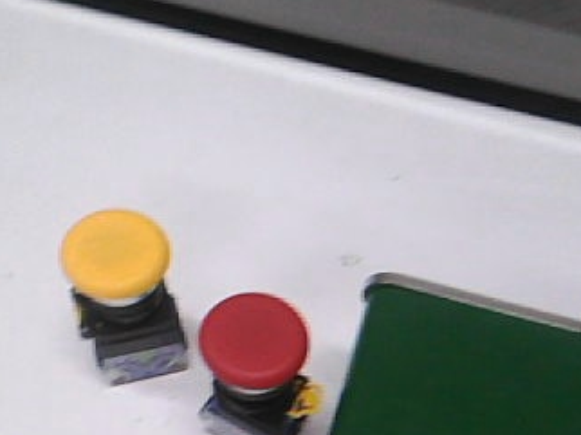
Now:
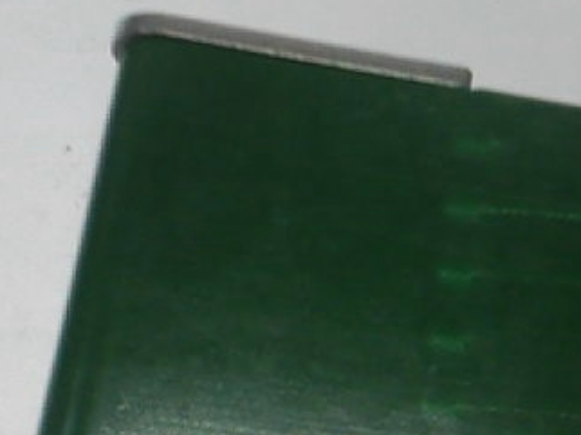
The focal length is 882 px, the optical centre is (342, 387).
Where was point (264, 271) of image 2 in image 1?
[451, 431]
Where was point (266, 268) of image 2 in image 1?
[452, 429]
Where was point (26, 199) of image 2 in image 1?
hidden
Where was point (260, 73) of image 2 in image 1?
[455, 314]
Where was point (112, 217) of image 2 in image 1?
[358, 389]
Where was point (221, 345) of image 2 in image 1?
out of view
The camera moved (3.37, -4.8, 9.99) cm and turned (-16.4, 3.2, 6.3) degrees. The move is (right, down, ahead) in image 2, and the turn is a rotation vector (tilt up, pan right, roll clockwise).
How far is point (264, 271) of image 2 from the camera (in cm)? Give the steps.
In image 1: (451, 431)
Lens distortion: small
Corrected for the turn = (451, 431) rotated by (16.4, -3.2, -6.3) degrees = (394, 165)
Disparity in x = 394 - 264 = 130 px
Pixels from centre = 394 - 342 = 52 px
Depth = (focal length * move right - pixels from centre * move ahead) / disparity = (882 * 3.37 - 52 * 9.99) / 130 = (2972.34 - 519.48) / 130 = 2452.86 / 130 = 18.9 cm
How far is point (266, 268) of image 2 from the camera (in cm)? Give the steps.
In image 1: (452, 429)
Lens distortion: small
Corrected for the turn = (452, 429) rotated by (16.4, -3.2, -6.3) degrees = (394, 163)
Disparity in x = 394 - 266 = 128 px
Pixels from centre = 394 - 342 = 52 px
Depth = (focal length * move right - pixels from centre * move ahead) / disparity = (882 * 3.37 - 52 * 9.99) / 128 = (2972.34 - 519.48) / 128 = 2452.86 / 128 = 19.2 cm
